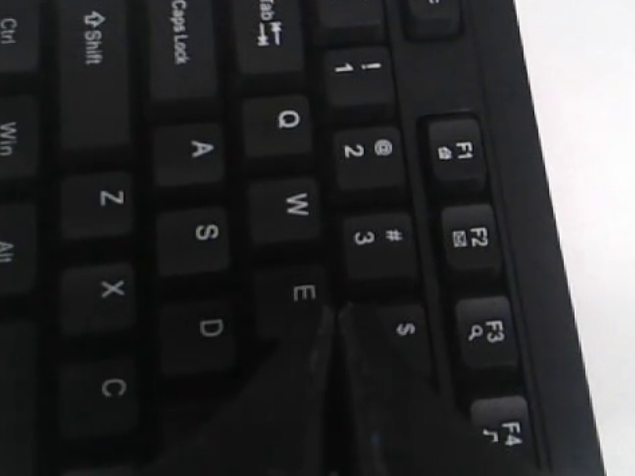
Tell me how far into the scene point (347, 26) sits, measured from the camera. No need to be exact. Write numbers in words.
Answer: one hundred forty-four millimetres
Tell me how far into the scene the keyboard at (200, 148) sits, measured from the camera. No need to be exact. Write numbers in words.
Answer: one hundred thirty-eight millimetres
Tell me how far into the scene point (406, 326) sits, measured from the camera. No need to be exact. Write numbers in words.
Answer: one hundred thirty-one millimetres
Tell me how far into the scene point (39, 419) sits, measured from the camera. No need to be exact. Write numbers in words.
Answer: one hundred twenty-eight millimetres
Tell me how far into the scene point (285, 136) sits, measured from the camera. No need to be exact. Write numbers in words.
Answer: one hundred thirty-nine millimetres
